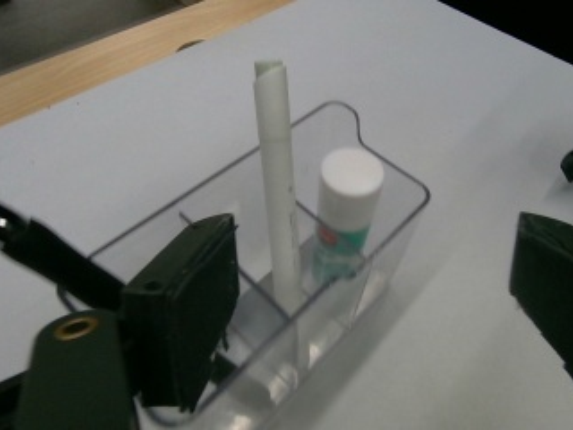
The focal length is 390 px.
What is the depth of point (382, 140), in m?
0.31
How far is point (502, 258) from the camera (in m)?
0.25
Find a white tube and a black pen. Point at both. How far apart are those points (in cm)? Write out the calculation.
White tube: pixel (271, 85), depth ~ 13.7 cm
Black pen: pixel (36, 248), depth ~ 10.2 cm
Gap across the image ~ 7.9 cm
Depth gap = 13.7 - 10.2 = 3.5 cm
Total distance = sqrt(gap across the image**2 + depth gap**2) = sqrt(7.9**2 + 3.5**2) = 8.6 cm
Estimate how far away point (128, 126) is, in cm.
29.6
